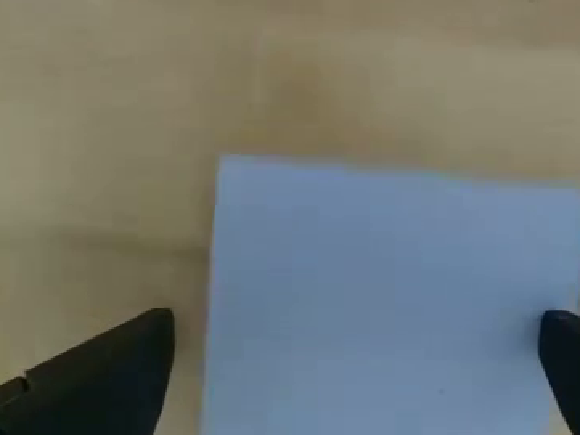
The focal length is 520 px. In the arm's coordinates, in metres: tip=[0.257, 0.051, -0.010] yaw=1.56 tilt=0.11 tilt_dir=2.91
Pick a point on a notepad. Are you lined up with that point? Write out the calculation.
Notepad: at (397, 339)
Where the gripper would land: (364, 325)
Gap right in the image ≈ 0.007 m
Gap up in the image ≈ -0.003 m
Image right, in the arm's axes = (cos(yaw), sin(yaw)) = (cos(1.56), sin(1.56)) = (0.011, 1.000)
Image up, in the arm's axes = (-sin(yaw), cos(yaw)) = (-1.000, 0.011)
Move = gap right × image right + gap up × image up = 0.007 × (0.011, 1.000) + (-0.003) × (-1.000, 0.011) = (0.003, 0.007) m
Goal = tip + move = (0.257, 0.051) + (0.003, 0.007) = (0.260, 0.058) m
Distance to move = √(0.003² + 0.007²) = 0.008 m
Lined up (within 0.02 m)? 0.008 < 0.02, so yes
